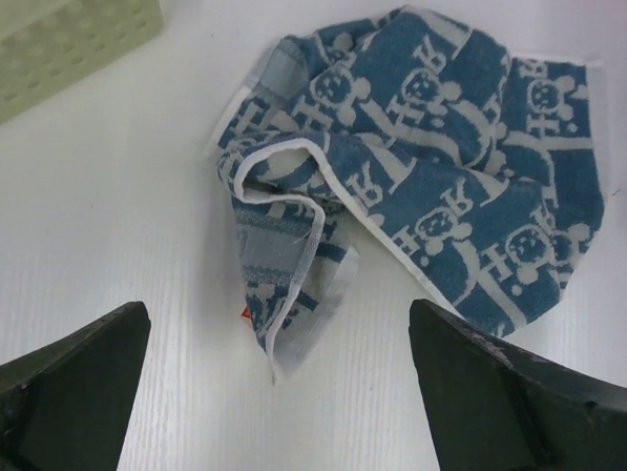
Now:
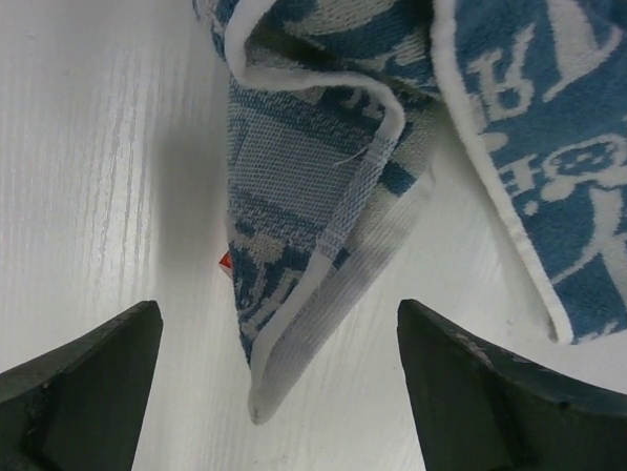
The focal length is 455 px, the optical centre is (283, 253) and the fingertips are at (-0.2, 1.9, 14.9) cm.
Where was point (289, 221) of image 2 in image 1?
[276, 274]
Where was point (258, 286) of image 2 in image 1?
[264, 313]
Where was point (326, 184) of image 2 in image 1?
[292, 252]
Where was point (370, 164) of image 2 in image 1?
[312, 238]
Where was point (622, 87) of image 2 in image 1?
[426, 182]
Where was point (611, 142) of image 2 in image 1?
[443, 211]
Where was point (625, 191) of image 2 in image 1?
[472, 240]
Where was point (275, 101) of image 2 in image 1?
[260, 219]
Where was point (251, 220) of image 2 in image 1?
[256, 279]
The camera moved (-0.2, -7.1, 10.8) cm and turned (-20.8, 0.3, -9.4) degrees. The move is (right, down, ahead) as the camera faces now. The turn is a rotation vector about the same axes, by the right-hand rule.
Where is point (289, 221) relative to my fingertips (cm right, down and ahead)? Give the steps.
Same point in image 1: (276, 274)
Lens distortion: small
Without the rotation = (276, 274) rotated by (20.8, -0.3, 9.4) degrees = (284, 103)
Shift in y = 103 - 221 = -118 px
Pixels from centre = 103 - 253 = -150 px
Depth = (focal length * move down - pixels from centre * move ahead) / shift = (455 * (-7.1) - (-150) * 10.8) / (-118) = (-3230.5 - (-1620)) / (-118) = -1610.5 / (-118) = 13.6 cm
Right of the camera = (x - centre x) * depth / focal length = (289 - 283) * 13.6 / 455 = 0.2 cm
Down from the camera = (y - centre y) * depth / focal length = (221 - 253) * 13.6 / 455 = -1.0 cm
Offset = (right, down, depth) - fingertips = (0.2, -1.0, 13.6) - (-0.2, 1.9, 14.9) = (0.4, -2.9, -1.3) cm
Between the fingers? no
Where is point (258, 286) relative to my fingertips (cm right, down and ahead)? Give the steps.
Same point in image 1: (264, 313)
Lens distortion: small
Without the rotation = (264, 313) rotated by (20.8, -0.3, 9.4) degrees = (265, 142)
Shift in y = 142 - 286 = -144 px
Pixels from centre = 142 - 253 = -111 px
Depth = (focal length * move down - pixels from centre * move ahead) / shift = (455 * (-7.1) - (-111) * 10.8) / (-144) = (-3230.5 - (-1198.8)) / (-144) = -2031.7 / (-144) = 14.1 cm
Right of the camera = (x - centre x) * depth / focal length = (258 - 283) * 14.1 / 455 = -0.8 cm
Down from the camera = (y - centre y) * depth / focal length = (286 - 253) * 14.1 / 455 = 1.0 cm
Offset = (right, down, depth) - fingertips = (-0.8, 1.0, 14.1) - (-0.2, 1.9, 14.9) = (-0.6, -0.9, -0.8) cm
Between the fingers? maybe
